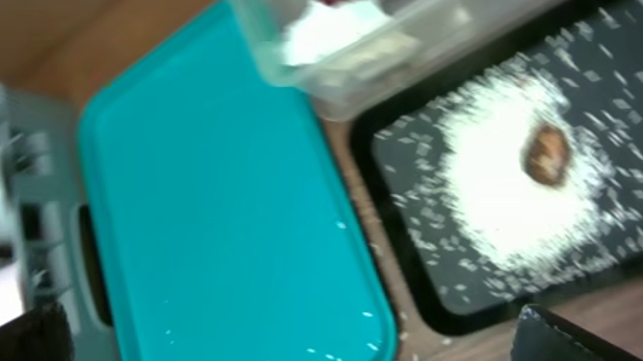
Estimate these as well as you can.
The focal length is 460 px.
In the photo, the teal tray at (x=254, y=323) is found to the left of the gripper.
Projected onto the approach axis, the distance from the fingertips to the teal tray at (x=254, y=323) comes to 26.4cm.
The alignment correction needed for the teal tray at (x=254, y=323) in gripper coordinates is 3.5cm left and 25.3cm down.
